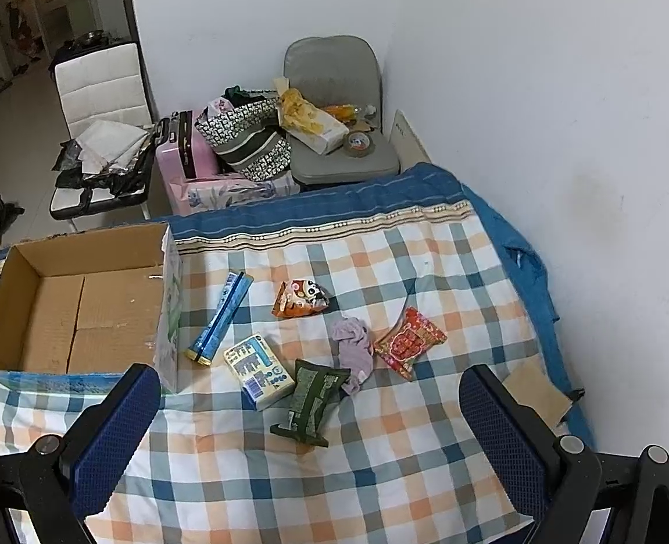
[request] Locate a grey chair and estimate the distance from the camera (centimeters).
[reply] (336, 72), 124.1cm
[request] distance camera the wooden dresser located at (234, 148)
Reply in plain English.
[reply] I can't see the wooden dresser here.
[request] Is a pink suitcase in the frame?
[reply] yes
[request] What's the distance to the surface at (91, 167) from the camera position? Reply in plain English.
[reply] Maybe 106.4cm.
